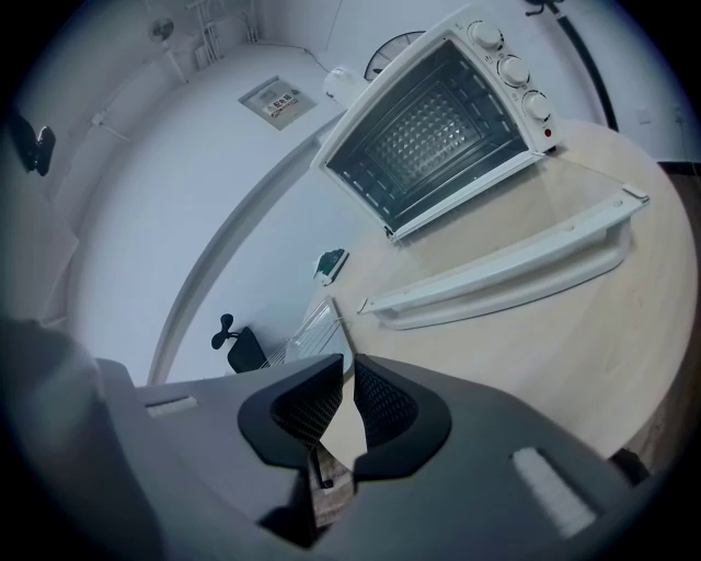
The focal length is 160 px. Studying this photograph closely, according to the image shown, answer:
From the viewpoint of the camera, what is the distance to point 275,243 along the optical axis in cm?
121.0

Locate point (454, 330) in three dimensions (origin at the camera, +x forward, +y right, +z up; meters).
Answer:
(0.157, 0.109, -0.059)

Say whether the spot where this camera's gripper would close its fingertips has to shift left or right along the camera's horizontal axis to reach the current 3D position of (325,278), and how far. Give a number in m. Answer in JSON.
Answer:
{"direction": "left", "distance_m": 0.092}

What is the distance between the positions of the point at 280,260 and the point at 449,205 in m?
1.220

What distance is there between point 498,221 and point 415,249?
160 mm

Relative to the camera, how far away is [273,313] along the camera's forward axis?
1.260 metres

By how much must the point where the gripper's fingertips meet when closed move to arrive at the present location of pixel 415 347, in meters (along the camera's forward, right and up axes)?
(0.075, 0.082, -0.033)

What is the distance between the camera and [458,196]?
24.9 centimetres

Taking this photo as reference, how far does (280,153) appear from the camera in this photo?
3.292ft

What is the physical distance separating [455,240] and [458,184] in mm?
141

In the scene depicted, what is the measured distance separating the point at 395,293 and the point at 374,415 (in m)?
0.132

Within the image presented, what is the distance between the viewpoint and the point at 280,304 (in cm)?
127.2

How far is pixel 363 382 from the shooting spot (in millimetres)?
92

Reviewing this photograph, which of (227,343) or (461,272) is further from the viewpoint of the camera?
(227,343)

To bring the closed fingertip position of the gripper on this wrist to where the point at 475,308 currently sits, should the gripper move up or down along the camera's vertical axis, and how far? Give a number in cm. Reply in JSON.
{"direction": "up", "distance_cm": 2.1}

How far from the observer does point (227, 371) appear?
1.172 meters

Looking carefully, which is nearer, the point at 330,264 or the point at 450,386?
the point at 450,386

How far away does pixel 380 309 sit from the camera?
7.75 inches

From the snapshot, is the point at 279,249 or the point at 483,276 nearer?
the point at 483,276

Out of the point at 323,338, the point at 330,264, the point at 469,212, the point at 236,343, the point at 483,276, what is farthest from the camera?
the point at 236,343

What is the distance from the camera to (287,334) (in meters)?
1.316

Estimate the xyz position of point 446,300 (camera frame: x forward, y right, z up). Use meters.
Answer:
(0.168, 0.104, -0.028)

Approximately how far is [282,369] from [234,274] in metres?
1.374

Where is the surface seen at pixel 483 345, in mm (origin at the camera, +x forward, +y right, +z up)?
(122, 120, -65)

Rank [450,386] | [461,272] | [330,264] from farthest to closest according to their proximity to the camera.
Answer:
[330,264] → [461,272] → [450,386]

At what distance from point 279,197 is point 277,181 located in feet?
0.457

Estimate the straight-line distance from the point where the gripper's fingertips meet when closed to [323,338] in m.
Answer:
0.295
